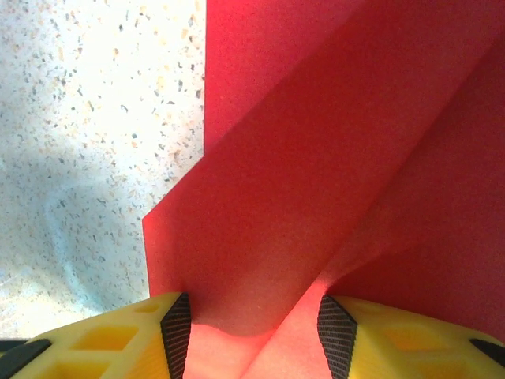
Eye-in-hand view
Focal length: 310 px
the red sheet at column 276, row 201 depth (from camera) - 9 centimetres.
TCP correction for the red sheet at column 276, row 201 - Right 1 centimetre, then up 3 centimetres.
